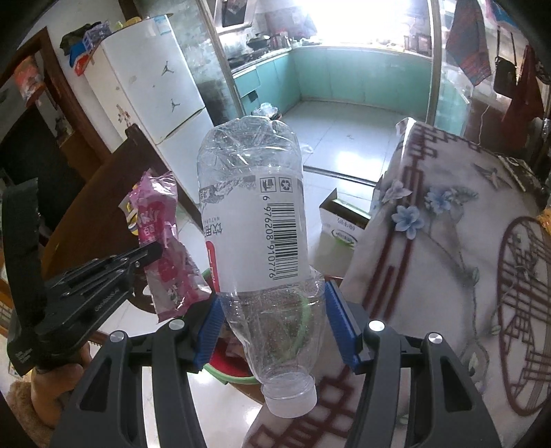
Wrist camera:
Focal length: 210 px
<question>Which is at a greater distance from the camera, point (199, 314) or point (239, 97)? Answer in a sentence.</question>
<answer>Comparing point (239, 97) and point (199, 314), the more distant object is point (239, 97).</answer>
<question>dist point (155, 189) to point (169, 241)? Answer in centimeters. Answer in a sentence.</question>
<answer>From point (155, 189) to point (169, 241) it is 5.5 cm.</answer>
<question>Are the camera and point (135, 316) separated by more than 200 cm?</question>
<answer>No.</answer>
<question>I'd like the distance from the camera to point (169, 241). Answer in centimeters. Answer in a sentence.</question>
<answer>The camera sees point (169, 241) at a depth of 19.3 cm.</answer>
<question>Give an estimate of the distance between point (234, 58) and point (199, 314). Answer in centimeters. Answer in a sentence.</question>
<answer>The segment joining point (234, 58) and point (199, 314) has a length of 214.2 cm.</answer>
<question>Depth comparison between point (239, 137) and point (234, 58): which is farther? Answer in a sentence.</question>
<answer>Of the pair point (239, 137) and point (234, 58), the one farther out is point (234, 58).</answer>
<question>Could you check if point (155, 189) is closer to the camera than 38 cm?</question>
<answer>Yes.</answer>
